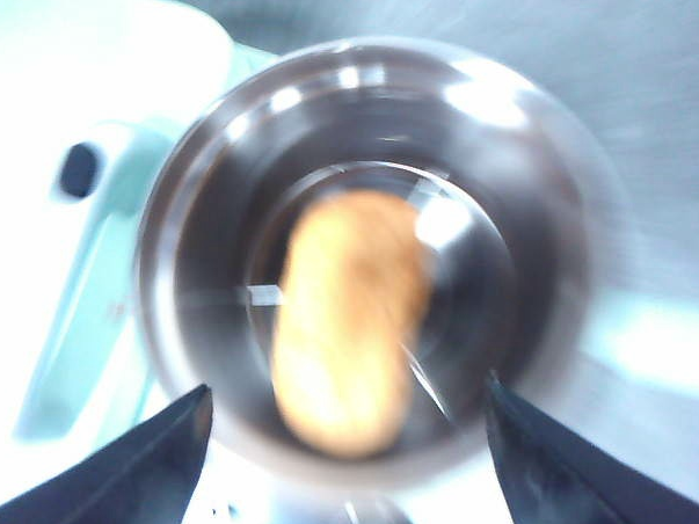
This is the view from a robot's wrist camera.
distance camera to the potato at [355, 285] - 0.172 m
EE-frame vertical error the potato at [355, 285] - up: 0.007 m
